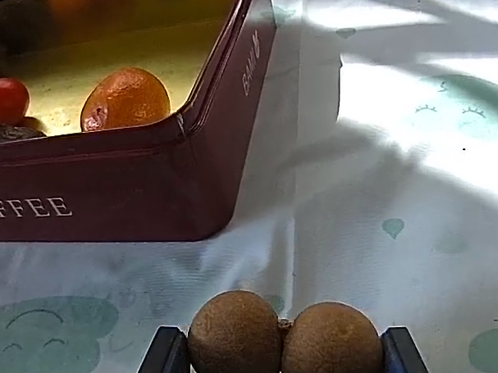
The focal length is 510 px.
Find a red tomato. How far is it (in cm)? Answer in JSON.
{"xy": [3, 100], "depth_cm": 24.1}
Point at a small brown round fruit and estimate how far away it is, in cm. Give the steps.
Position in the image: (331, 363)
Edge pixels: (282, 356), (382, 356)
Span in the image = 382 - 282 = 100 px
Actual span: about 2.2 cm
Depth = focal length * actual span / span in the image = 510 * 2.2 / 100 = 11.2 cm
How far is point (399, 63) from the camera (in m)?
0.237
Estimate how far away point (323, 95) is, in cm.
22.6
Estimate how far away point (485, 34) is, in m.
0.248
